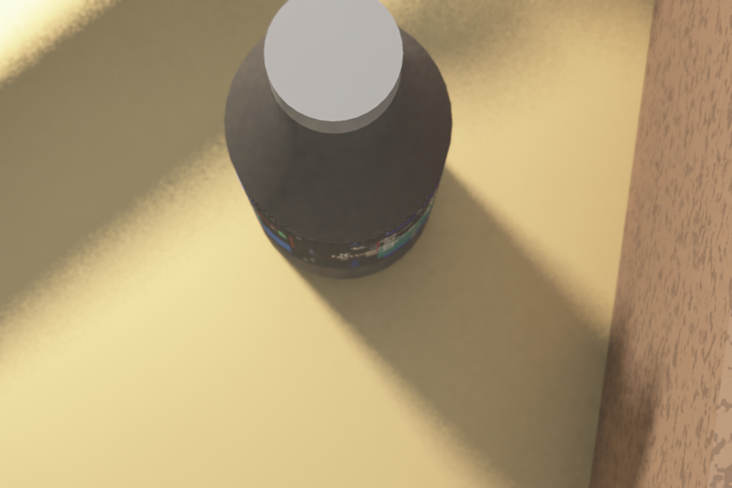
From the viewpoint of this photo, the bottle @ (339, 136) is 45.2 centimetres away.
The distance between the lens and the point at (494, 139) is 66.1 centimetres.
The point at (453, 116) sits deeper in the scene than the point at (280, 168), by 16.6 centimetres.
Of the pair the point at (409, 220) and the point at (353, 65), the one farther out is the point at (409, 220).
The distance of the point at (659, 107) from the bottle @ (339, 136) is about 18.6 centimetres.
